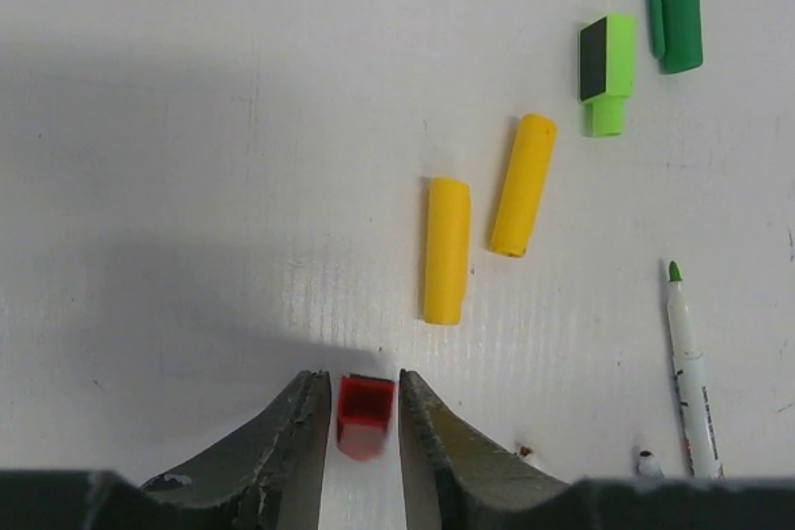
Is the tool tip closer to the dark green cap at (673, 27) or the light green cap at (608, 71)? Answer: light green cap
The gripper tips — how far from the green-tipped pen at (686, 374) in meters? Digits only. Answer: 0.128
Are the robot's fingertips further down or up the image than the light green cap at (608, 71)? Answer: down
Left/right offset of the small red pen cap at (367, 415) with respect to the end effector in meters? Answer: right by 0.002
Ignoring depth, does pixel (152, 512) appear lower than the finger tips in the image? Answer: yes
